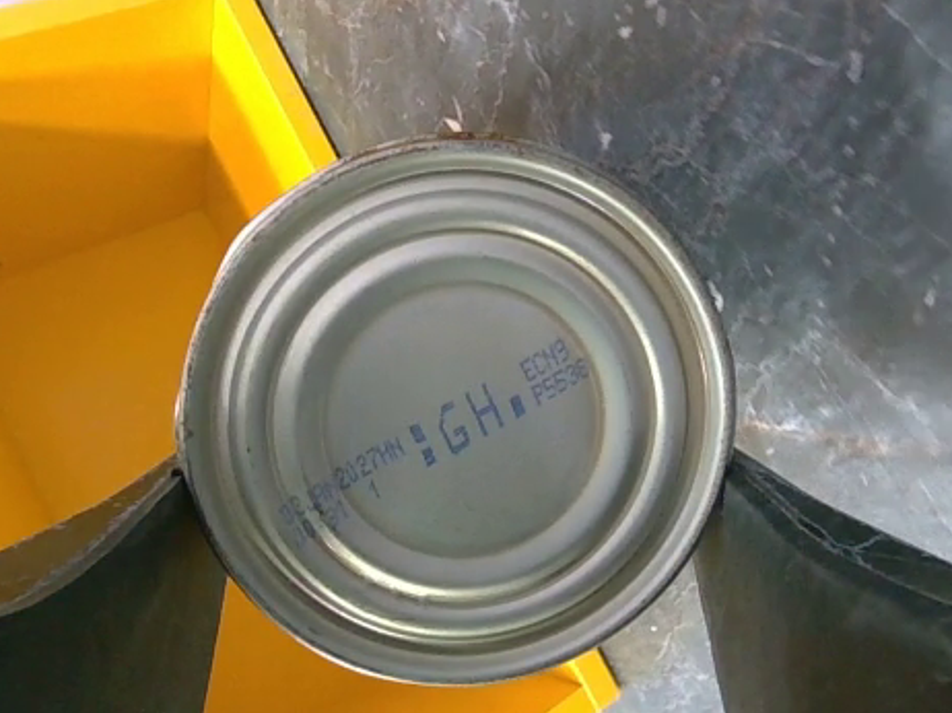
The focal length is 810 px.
How wide is the shiny silver-ended can, for grasping purposes? [inches] Answer in JSON.
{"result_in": 3.1}
What's the depth of the shiny silver-ended can in this frame? [inches] Answer in JSON.
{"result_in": 4.7}
